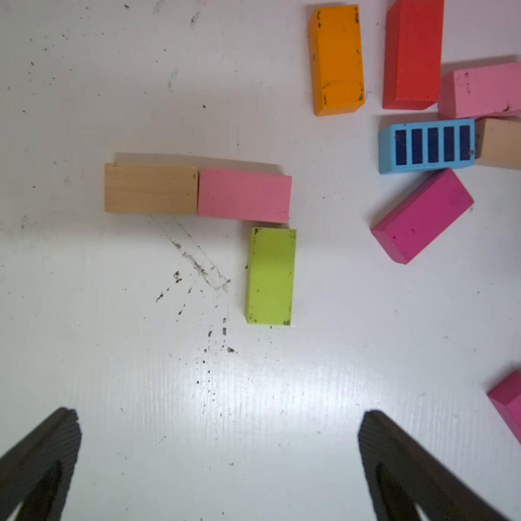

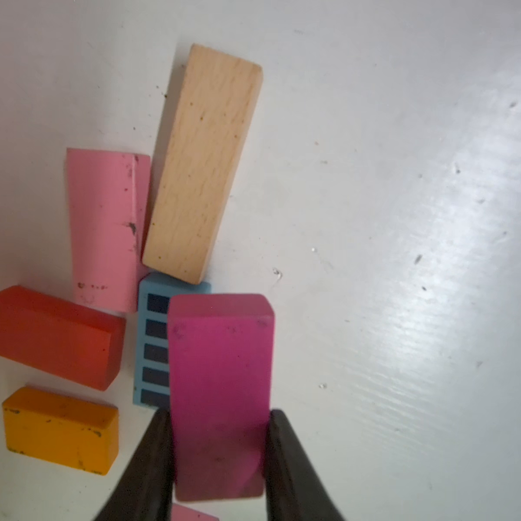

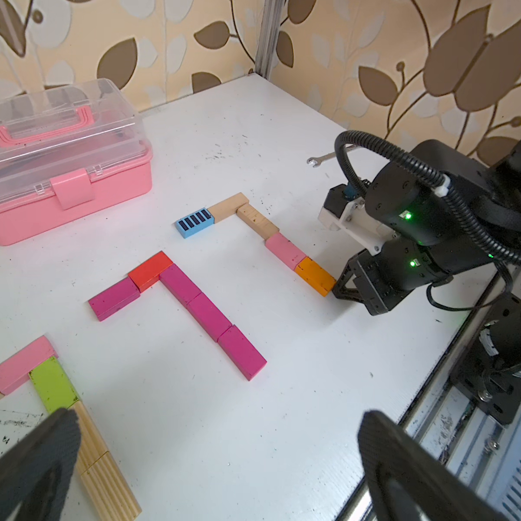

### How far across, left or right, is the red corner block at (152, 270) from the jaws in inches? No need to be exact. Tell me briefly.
That's 4 inches left.

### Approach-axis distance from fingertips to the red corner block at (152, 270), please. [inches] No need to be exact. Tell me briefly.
Roughly 12 inches.

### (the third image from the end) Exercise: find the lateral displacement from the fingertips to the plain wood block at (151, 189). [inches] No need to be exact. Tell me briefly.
Close to 2 inches left.

